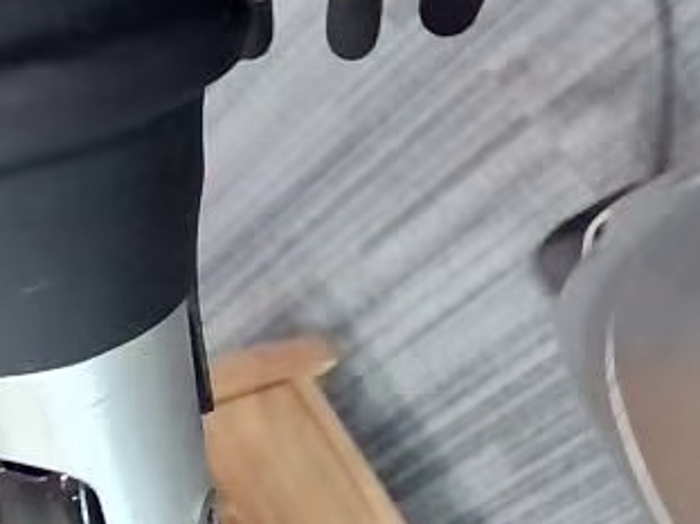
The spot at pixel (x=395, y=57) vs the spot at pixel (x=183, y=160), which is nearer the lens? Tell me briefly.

Looks like the spot at pixel (x=183, y=160).

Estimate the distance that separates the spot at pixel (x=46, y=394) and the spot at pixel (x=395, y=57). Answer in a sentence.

My estimate is 24.4 inches.

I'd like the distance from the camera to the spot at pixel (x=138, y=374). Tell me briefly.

2.8 inches.

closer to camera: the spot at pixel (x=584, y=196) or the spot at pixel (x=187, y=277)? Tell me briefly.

Should be the spot at pixel (x=187, y=277).

